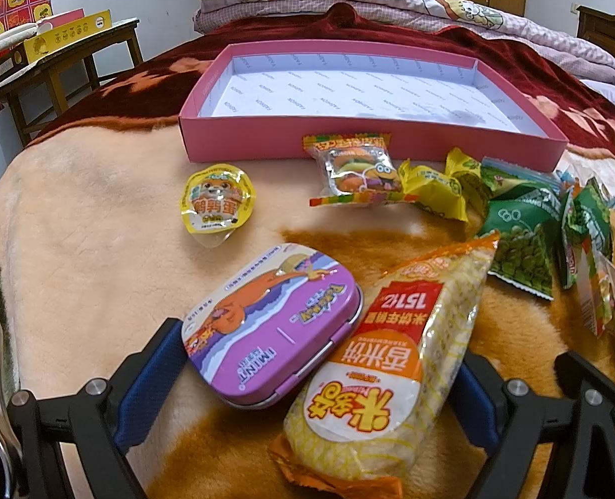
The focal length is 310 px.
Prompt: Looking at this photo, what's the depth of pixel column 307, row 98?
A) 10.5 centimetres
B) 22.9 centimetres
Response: B

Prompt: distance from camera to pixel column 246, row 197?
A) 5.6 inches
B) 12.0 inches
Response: A

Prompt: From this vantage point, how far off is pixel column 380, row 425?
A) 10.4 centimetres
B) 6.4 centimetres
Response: B

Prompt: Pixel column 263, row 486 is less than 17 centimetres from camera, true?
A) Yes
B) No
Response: A

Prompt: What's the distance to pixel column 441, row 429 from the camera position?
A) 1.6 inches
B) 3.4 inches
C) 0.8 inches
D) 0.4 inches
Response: B

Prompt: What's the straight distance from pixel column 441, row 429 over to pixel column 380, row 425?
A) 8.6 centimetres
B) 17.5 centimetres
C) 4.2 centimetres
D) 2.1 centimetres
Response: C

